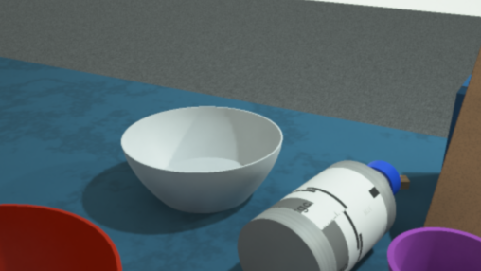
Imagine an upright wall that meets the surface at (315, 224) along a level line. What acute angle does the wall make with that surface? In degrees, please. 62
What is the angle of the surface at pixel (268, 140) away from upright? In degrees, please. 21
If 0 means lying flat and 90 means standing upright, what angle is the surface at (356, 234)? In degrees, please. 67
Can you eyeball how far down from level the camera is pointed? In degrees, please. 24
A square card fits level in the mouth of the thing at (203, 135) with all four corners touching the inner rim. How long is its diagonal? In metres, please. 0.12
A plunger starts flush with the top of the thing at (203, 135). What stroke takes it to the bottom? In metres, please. 0.04
